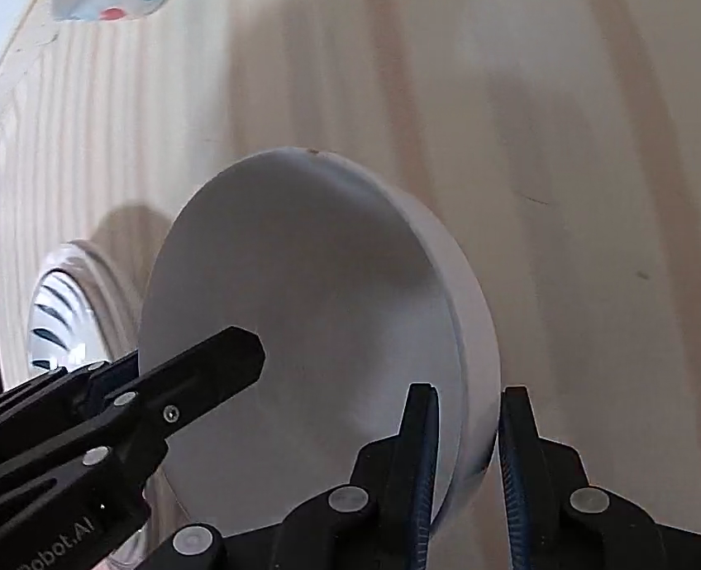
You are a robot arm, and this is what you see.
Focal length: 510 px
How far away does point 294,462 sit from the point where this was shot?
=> 16.0 centimetres
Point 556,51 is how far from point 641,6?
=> 3.0 centimetres
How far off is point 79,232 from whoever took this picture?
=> 32.0 centimetres
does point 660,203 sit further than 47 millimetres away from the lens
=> yes
